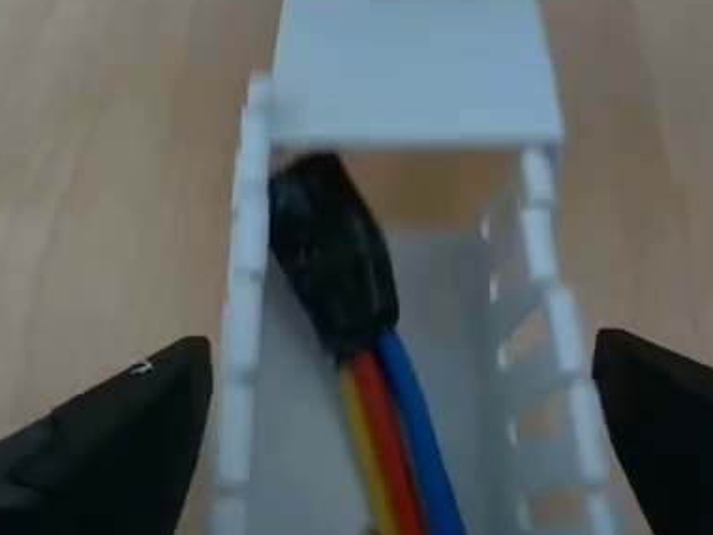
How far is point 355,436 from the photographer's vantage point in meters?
0.118

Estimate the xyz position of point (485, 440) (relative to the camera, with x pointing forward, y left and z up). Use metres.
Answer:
(0.123, -0.026, -0.035)

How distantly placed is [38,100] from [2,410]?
0.080 metres

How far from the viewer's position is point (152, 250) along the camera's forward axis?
0.449ft

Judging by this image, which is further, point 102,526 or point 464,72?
point 464,72

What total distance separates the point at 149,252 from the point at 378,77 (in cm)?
6.6

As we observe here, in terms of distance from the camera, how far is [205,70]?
0.534 feet

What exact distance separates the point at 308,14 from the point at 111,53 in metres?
0.076

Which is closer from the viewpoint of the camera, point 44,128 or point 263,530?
point 263,530

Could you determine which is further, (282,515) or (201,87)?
(201,87)

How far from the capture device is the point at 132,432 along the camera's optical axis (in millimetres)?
73

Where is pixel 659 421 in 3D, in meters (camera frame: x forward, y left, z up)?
(0.087, -0.043, -0.022)

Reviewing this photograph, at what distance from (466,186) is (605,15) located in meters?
0.086

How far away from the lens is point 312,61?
107 mm

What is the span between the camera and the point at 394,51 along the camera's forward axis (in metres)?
0.109

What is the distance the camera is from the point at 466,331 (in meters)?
0.133

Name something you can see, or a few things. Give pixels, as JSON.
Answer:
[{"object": "cables", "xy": [387, 449]}]

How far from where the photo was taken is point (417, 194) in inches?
5.90
